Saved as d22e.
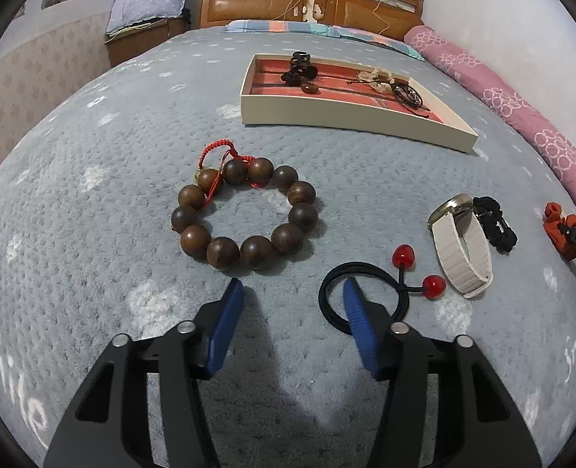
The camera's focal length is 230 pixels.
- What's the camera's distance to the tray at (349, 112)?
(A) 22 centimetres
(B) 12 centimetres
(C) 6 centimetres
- (A)
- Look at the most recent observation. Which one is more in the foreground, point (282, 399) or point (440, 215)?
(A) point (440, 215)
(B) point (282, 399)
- (B)
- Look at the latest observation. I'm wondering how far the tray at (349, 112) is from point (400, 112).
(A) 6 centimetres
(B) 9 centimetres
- (A)
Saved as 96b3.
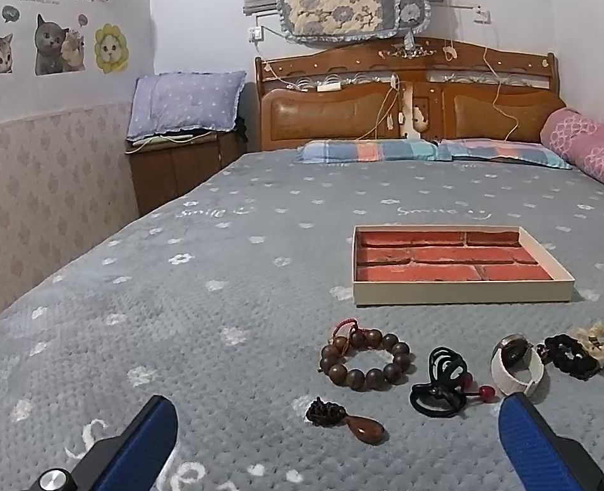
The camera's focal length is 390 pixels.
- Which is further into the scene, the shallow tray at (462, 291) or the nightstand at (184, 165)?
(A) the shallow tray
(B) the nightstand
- (B)
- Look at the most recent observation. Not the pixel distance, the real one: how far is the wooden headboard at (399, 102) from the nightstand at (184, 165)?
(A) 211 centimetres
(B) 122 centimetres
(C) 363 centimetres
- (B)
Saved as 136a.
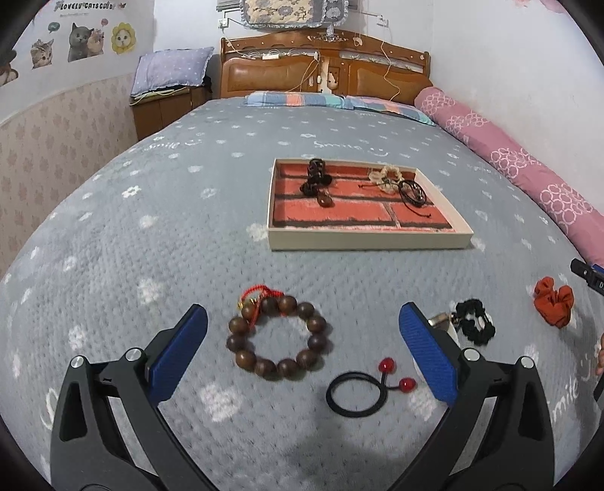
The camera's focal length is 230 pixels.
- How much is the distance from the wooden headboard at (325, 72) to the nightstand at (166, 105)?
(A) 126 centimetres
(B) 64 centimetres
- (A)
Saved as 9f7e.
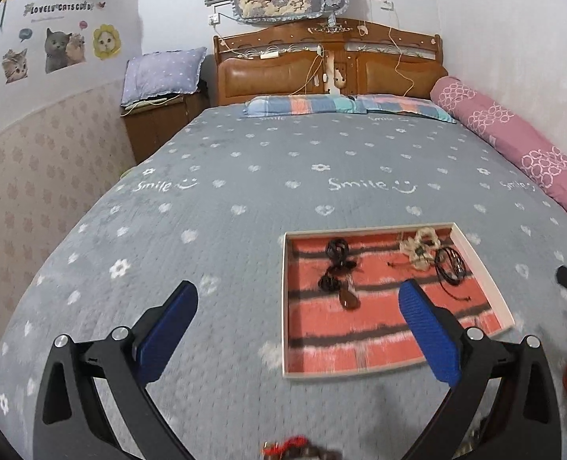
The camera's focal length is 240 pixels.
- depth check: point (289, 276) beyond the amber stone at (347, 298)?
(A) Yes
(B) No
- (A)
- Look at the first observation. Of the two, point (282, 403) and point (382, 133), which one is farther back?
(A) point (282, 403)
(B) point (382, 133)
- (B)
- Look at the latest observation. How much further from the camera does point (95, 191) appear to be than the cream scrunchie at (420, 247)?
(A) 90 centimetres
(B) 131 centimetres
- (A)
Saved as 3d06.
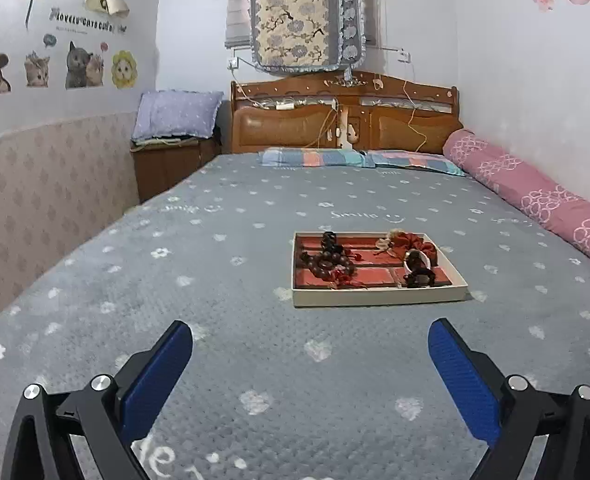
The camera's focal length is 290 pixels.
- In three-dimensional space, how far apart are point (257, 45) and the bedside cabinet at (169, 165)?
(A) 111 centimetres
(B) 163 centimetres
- (A)
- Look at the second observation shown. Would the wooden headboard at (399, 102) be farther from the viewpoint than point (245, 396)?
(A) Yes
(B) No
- (A)
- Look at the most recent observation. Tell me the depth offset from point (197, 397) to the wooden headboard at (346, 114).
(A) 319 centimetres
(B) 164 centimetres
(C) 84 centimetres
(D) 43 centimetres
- (B)
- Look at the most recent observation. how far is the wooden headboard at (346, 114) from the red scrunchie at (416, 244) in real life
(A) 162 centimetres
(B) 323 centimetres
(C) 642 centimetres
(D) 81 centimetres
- (A)
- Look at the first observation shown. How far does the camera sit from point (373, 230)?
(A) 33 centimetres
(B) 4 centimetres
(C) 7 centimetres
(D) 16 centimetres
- (D)
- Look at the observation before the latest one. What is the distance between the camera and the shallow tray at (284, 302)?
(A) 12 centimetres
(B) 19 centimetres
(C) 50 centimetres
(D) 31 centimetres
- (D)
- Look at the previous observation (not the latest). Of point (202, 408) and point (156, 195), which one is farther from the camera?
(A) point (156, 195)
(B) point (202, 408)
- (A)
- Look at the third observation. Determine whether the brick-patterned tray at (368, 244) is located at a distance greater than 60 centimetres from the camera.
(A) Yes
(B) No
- (B)
